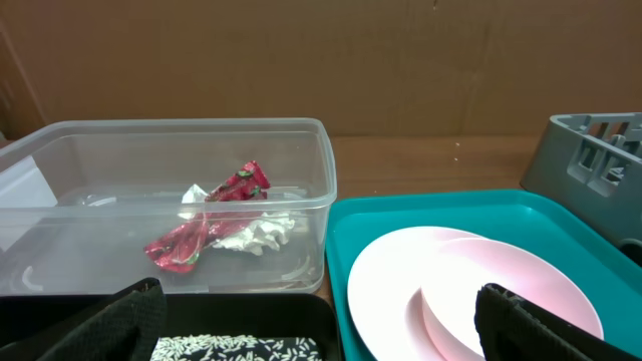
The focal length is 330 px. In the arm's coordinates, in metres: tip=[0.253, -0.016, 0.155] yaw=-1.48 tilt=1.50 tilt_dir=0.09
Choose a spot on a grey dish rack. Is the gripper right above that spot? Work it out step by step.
Grey dish rack: pixel (597, 150)
Spot straight below the gripper: below the picture
Error right in the picture ~ 0.318 m
Error up in the picture ~ 0.275 m
Picture right, in the arm's axes = (cos(yaw), sin(yaw)) = (cos(-1.48), sin(-1.48)) = (0.091, -0.996)
Picture up, in the arm's axes = (-sin(yaw), cos(yaw)) = (0.996, 0.091)
Move = error right * picture right + error up * picture up = 0.318 * (0.091, -0.996) + 0.275 * (0.996, 0.091) = (0.303, -0.292) m
Target = tip + move = (0.253, -0.016) + (0.303, -0.292) = (0.556, -0.308) m
Length of the move = sqrt(0.303**2 + (-0.292)**2) = 0.421 m
Lined up (within 0.02 m)? 0.421 >= 0.02, so no
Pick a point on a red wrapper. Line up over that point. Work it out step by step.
Red wrapper: pixel (217, 217)
Spot straight below the gripper: below the picture
Error right in the picture ~ -0.075 m
Error up in the picture ~ 0.130 m
Picture right, in the arm's axes = (cos(yaw), sin(yaw)) = (cos(-1.48), sin(-1.48)) = (0.091, -0.996)
Picture up, in the arm's axes = (-sin(yaw), cos(yaw)) = (0.996, 0.091)
Move = error right * picture right + error up * picture up = -0.075 * (0.091, -0.996) + 0.130 * (0.996, 0.091) = (0.123, 0.087) m
Target = tip + move = (0.253, -0.016) + (0.123, 0.087) = (0.376, 0.071) m
Length of the move = sqrt(0.123**2 + 0.087**2) = 0.151 m
Lined up already (within 0.02 m)? 0.151 >= 0.02, so no
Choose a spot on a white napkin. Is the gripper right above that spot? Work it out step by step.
White napkin: pixel (259, 234)
Spot straight below the gripper: below the picture
Error right in the picture ~ -0.048 m
Error up in the picture ~ 0.145 m
Picture right, in the arm's axes = (cos(yaw), sin(yaw)) = (cos(-1.48), sin(-1.48)) = (0.091, -0.996)
Picture up, in the arm's axes = (-sin(yaw), cos(yaw)) = (0.996, 0.091)
Move = error right * picture right + error up * picture up = -0.048 * (0.091, -0.996) + 0.145 * (0.996, 0.091) = (0.140, 0.061) m
Target = tip + move = (0.253, -0.016) + (0.140, 0.061) = (0.393, 0.045) m
Length of the move = sqrt(0.140**2 + 0.061**2) = 0.153 m
Lined up (within 0.02 m)? 0.153 >= 0.02, so no
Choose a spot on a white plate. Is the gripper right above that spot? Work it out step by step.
White plate: pixel (452, 291)
Spot straight below the gripper: below the picture
Error right in the picture ~ 0.121 m
Error up in the picture ~ 0.135 m
Picture right, in the arm's axes = (cos(yaw), sin(yaw)) = (cos(-1.48), sin(-1.48)) = (0.091, -0.996)
Picture up, in the arm's axes = (-sin(yaw), cos(yaw)) = (0.996, 0.091)
Move = error right * picture right + error up * picture up = 0.121 * (0.091, -0.996) + 0.135 * (0.996, 0.091) = (0.145, -0.108) m
Target = tip + move = (0.253, -0.016) + (0.145, -0.108) = (0.398, -0.124) m
Length of the move = sqrt(0.145**2 + (-0.108)**2) = 0.181 m
Lined up (within 0.02 m)? 0.181 >= 0.02, so no
